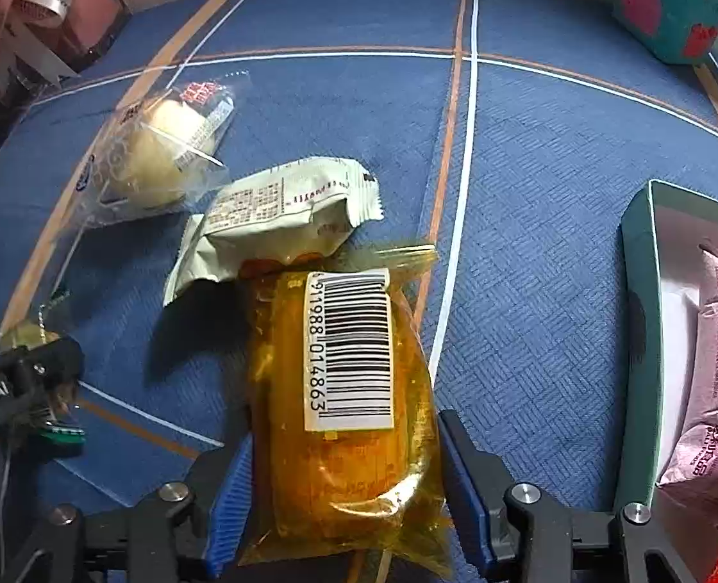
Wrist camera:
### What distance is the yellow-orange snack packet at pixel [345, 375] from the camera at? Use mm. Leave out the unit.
102

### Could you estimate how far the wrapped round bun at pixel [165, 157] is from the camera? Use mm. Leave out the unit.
150

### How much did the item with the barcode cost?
Can't tell from the photo

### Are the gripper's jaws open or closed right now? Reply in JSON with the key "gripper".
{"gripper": "open"}

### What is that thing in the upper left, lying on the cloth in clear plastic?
a pale, round bun-like snack

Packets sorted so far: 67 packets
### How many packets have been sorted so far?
67 packets

